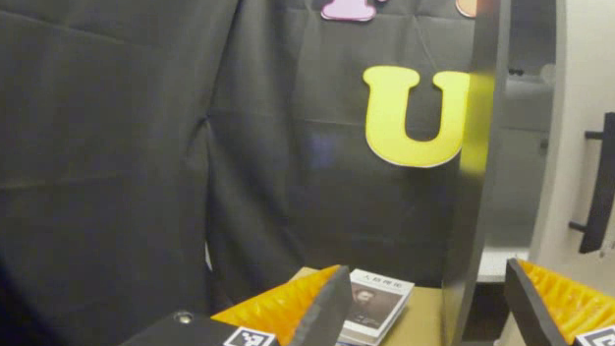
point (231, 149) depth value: 101.5 cm
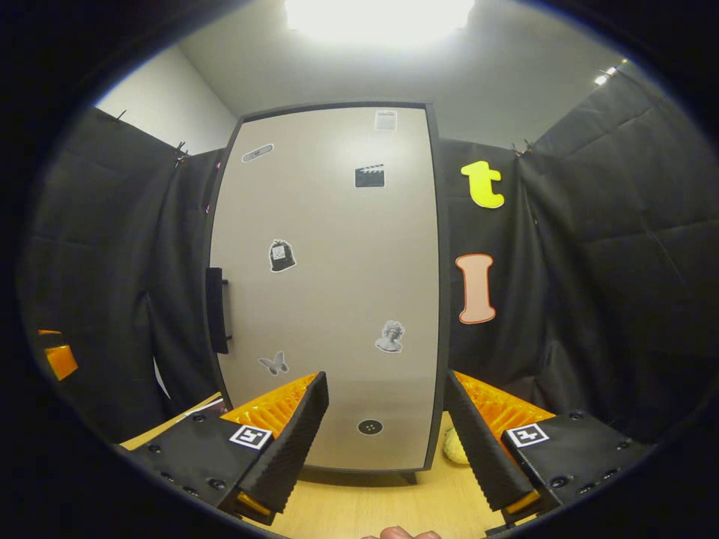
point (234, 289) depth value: 34.7 cm
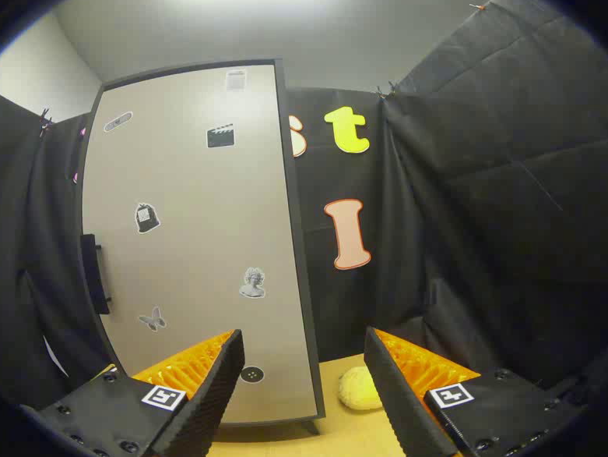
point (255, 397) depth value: 35.6 cm
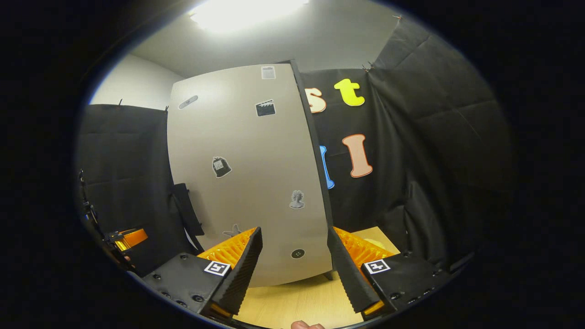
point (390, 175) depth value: 82.1 cm
